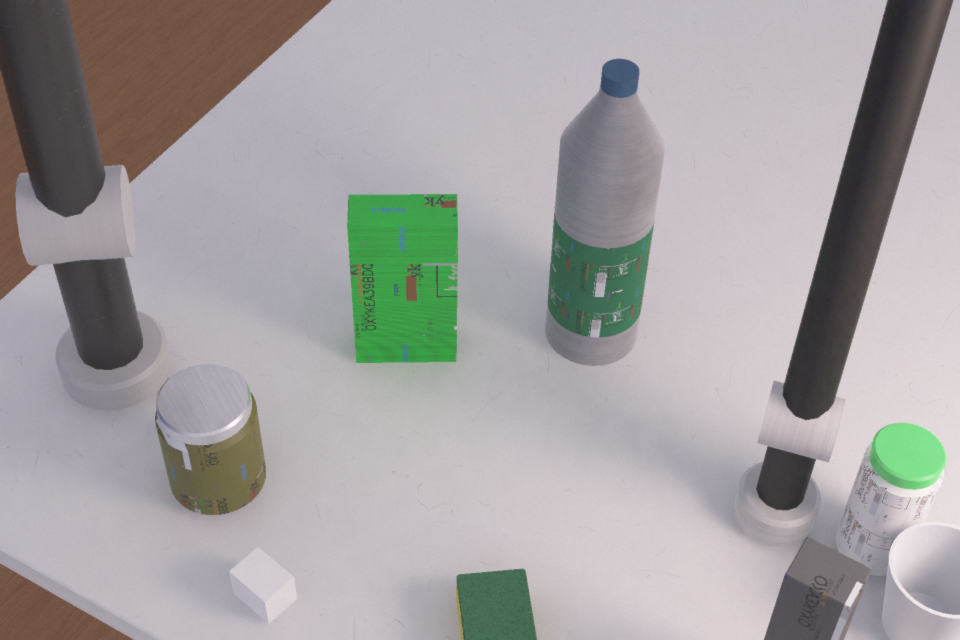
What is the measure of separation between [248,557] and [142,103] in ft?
6.54

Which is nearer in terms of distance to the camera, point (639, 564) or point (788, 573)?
point (788, 573)

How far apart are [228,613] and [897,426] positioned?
55.3cm

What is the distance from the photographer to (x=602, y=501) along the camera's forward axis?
1250 mm

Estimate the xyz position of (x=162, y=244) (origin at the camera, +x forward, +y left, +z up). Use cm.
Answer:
(145.1, 31.8, 7.6)

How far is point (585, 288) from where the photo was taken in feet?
4.20

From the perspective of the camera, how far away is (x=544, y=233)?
1.47 meters

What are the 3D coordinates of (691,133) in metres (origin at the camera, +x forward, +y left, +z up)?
(1.581, -0.231, 0.204)

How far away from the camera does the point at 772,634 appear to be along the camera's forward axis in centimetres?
103.5

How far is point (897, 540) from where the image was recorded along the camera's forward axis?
1131 mm

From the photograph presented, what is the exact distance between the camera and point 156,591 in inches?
46.53

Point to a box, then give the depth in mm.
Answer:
(404, 276), 1266 mm

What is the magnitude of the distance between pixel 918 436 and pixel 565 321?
339 millimetres

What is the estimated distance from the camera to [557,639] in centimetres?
115.9

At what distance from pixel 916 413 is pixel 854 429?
0.06m

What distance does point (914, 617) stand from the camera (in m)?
1.11

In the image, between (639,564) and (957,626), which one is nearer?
(957,626)

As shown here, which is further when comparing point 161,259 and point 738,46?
point 738,46
